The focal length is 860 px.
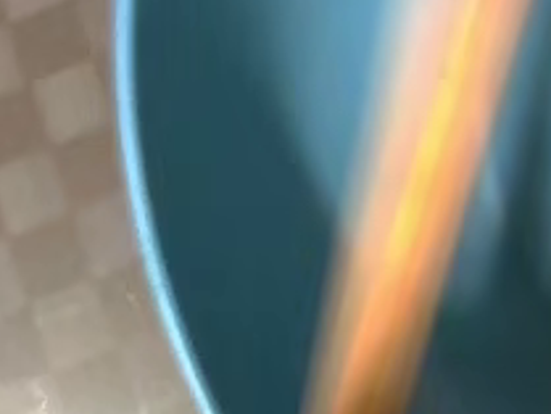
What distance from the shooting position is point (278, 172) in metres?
0.118

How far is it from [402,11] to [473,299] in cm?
4.6

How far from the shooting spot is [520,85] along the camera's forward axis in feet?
0.456

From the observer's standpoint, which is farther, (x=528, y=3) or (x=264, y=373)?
(x=528, y=3)

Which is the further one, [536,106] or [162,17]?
[536,106]

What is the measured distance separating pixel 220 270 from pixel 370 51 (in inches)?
1.85

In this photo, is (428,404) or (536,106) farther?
(536,106)

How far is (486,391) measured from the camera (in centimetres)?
12.2

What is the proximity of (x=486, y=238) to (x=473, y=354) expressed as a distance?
20mm

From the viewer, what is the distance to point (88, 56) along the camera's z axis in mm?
155

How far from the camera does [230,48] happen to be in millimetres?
114

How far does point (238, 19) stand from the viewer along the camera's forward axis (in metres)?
0.116

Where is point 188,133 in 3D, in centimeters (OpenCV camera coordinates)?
(-1.1, -0.9, 10.6)

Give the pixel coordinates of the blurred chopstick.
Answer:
(441, 167)

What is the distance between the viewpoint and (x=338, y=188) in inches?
4.90

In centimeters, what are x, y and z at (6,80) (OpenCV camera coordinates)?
(-4.9, -2.3, 15.7)

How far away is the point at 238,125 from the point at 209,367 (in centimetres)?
3.4

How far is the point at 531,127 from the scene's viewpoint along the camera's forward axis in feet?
0.452
